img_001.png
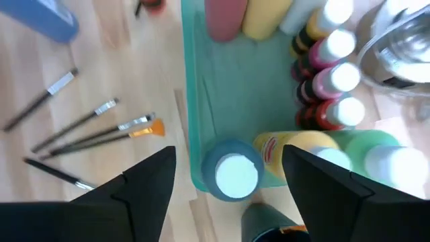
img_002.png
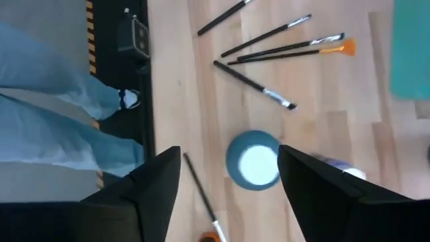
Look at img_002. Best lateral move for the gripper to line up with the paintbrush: right.
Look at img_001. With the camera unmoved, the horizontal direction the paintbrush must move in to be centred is right.
